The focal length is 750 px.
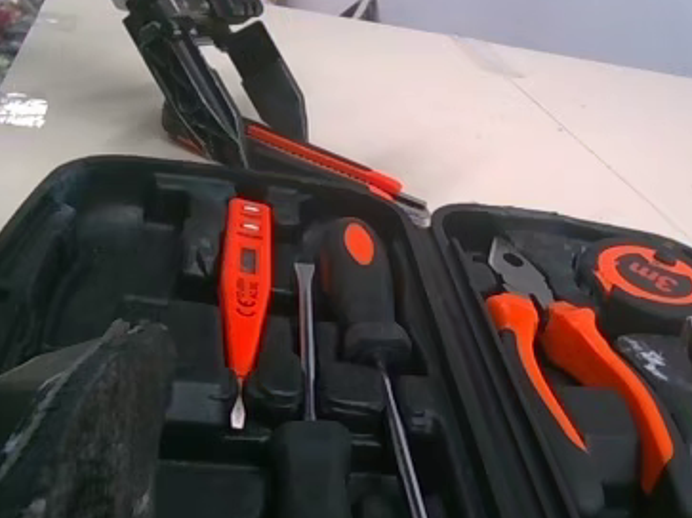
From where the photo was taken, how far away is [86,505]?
69mm

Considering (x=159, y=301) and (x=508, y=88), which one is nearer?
(x=159, y=301)

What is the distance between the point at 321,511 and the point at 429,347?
7.8 cm

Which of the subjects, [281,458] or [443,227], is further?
[443,227]

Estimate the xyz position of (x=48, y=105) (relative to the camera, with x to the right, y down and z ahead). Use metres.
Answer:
(-0.154, -0.080, 0.394)

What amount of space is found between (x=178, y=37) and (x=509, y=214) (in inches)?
6.84

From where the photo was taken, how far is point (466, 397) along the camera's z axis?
0.209 meters

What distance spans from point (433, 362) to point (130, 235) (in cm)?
13.0

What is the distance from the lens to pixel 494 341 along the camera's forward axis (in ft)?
0.755

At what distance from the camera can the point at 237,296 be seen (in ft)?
0.776

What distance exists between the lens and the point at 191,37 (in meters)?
0.356

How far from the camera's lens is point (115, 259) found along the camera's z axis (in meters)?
0.271

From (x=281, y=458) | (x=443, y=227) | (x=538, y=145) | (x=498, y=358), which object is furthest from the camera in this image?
(x=538, y=145)

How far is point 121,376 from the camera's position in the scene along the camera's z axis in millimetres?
83

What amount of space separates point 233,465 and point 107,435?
0.388ft

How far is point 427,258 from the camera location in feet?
0.903

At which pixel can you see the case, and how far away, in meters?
(151, 254), 0.277 meters

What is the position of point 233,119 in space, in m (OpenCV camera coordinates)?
(-0.053, -0.066, 0.354)
